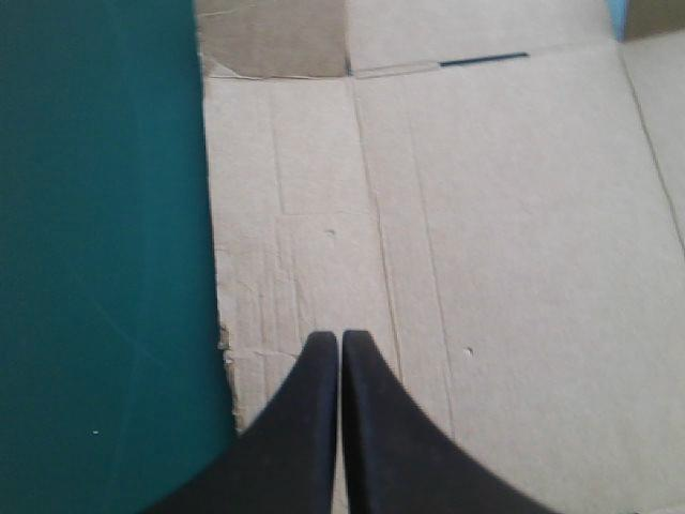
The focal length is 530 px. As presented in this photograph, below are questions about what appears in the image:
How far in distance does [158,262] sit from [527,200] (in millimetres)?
233

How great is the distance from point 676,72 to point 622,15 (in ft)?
0.168

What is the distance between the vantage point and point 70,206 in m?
0.342

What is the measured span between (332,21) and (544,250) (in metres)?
0.209

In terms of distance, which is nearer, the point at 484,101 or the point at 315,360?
the point at 315,360

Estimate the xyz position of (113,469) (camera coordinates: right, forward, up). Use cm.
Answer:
(-12.5, 29.9, -13.4)

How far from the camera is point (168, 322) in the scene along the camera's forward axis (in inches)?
12.59

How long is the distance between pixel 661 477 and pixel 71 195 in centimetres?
38.6

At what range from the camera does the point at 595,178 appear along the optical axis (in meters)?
0.335

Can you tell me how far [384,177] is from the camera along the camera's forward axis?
34.0 cm

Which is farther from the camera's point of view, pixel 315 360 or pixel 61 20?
pixel 61 20

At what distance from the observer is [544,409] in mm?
301

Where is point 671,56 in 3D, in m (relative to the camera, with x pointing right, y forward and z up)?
(0.217, 0.349, 0.114)

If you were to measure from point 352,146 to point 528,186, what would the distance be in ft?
0.375

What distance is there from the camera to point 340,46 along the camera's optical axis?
0.366 m

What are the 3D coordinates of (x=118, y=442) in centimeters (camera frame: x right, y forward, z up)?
(-12.4, 30.3, -12.0)

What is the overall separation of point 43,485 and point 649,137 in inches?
16.40

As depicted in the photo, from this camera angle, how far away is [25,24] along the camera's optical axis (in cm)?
38.1

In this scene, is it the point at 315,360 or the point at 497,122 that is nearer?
the point at 315,360

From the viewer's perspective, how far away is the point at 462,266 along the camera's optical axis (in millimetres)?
324

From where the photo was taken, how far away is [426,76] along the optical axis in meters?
0.357
